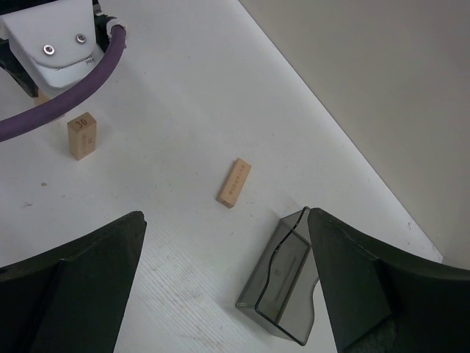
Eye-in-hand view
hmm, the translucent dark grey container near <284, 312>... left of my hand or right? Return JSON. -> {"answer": "right"}
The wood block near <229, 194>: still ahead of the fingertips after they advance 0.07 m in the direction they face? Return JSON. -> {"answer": true}
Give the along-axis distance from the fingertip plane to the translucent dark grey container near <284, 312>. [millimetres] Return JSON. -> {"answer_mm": 33}
